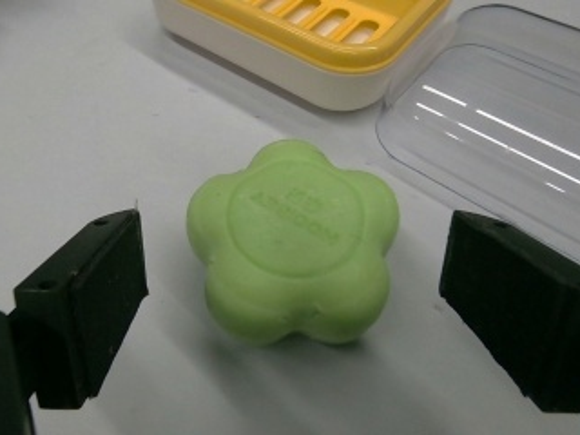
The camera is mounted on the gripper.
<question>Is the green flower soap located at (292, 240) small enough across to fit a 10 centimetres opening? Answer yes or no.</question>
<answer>yes</answer>
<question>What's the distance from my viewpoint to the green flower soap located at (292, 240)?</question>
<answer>About 0.11 metres from the camera.</answer>
